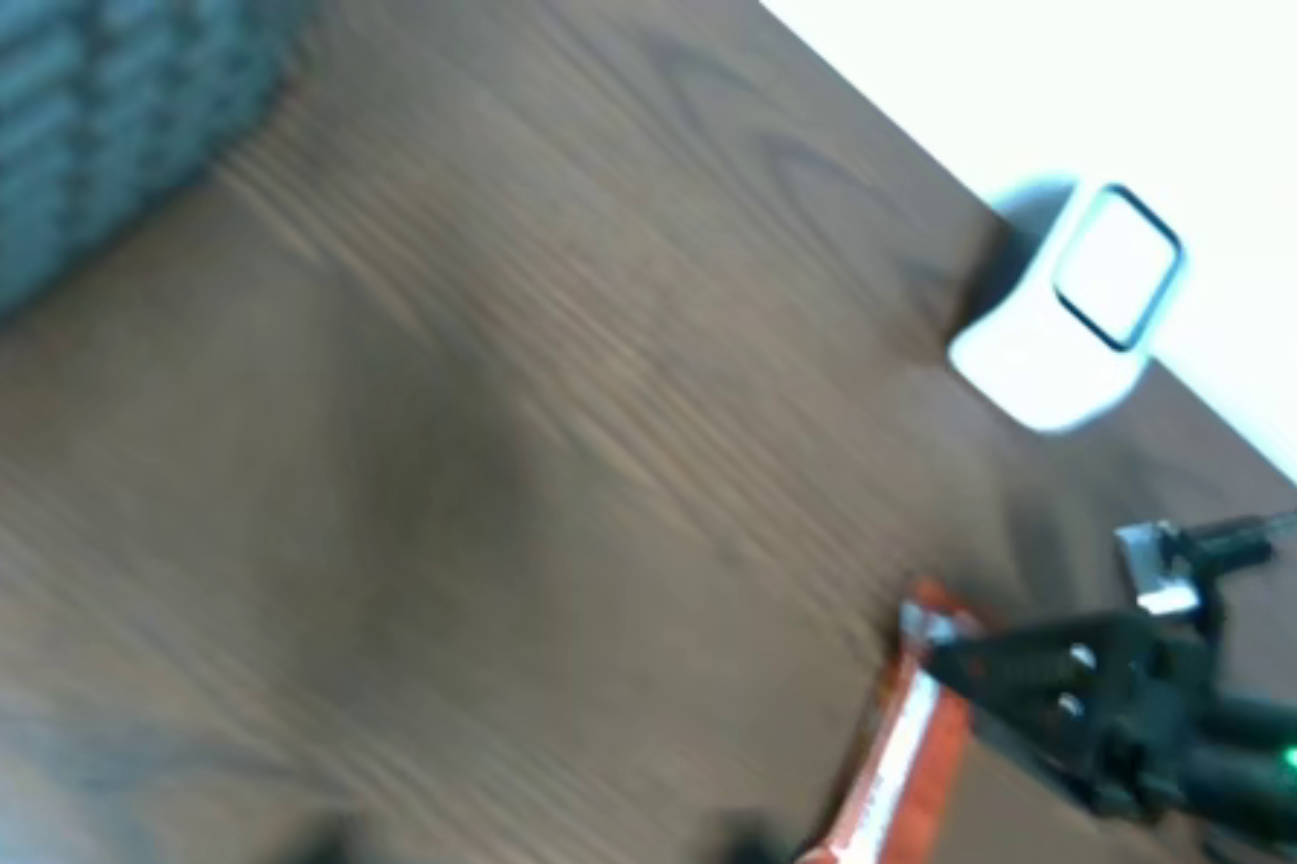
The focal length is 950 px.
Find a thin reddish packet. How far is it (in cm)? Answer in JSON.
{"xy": [865, 859], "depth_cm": 42.4}
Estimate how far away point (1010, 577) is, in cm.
54.2
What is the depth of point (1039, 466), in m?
0.578
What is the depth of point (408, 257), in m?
0.434
